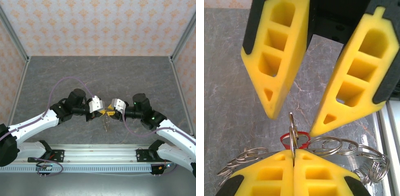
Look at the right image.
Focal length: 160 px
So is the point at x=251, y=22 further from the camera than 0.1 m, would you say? No.
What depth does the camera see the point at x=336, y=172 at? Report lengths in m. 0.067 m.
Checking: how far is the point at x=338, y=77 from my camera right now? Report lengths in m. 0.074 m.
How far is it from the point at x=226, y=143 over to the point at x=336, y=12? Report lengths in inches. 10.6 in.
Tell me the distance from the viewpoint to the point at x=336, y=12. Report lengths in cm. 10.5 cm.
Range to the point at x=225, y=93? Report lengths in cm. 33.8 cm.
